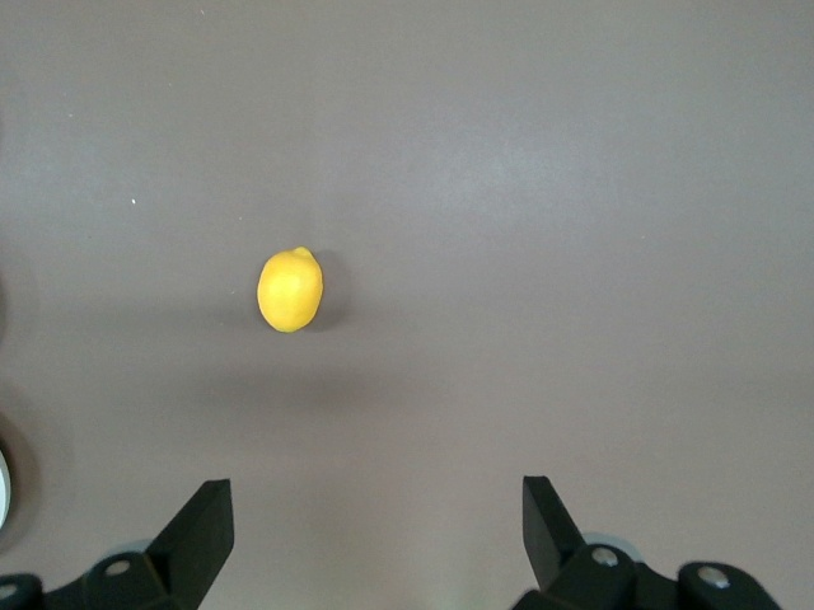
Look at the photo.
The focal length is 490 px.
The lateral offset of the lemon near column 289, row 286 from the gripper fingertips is 10.7 centimeters to the left.
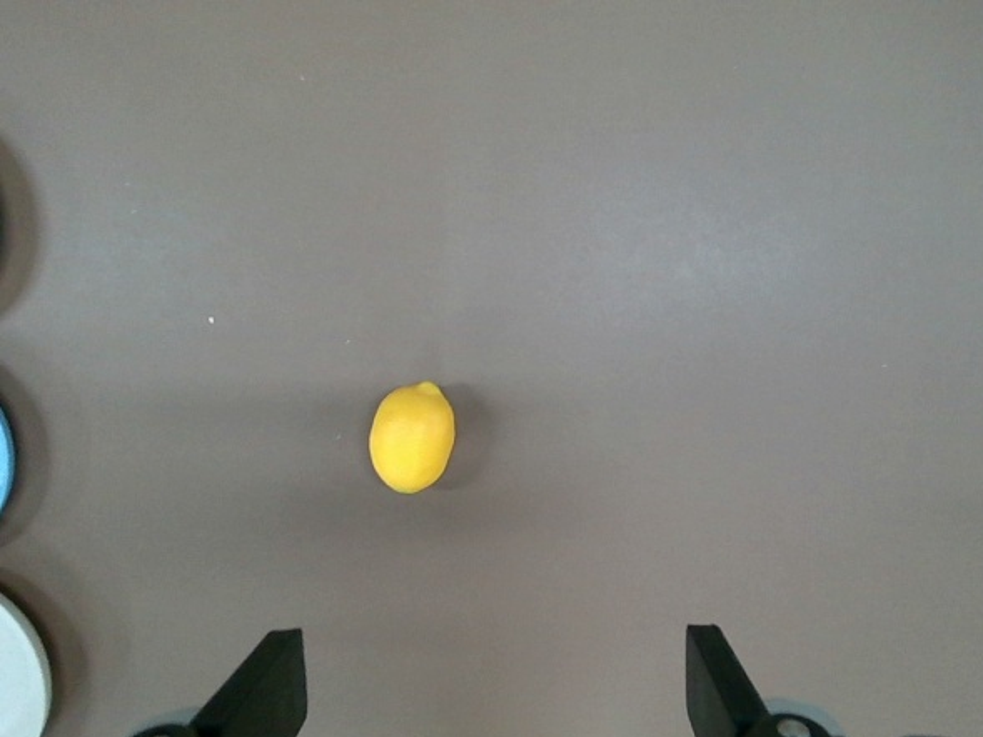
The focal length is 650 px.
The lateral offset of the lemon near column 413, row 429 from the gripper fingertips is 8.1 centimeters to the left.
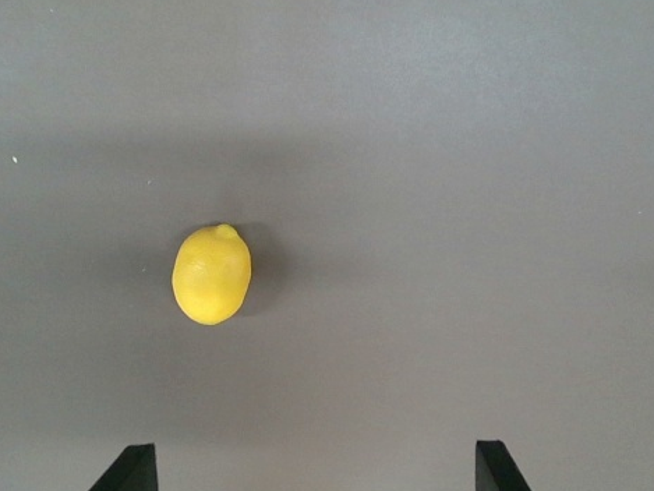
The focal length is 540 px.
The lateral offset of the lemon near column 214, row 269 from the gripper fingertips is 10.1 centimeters to the left.
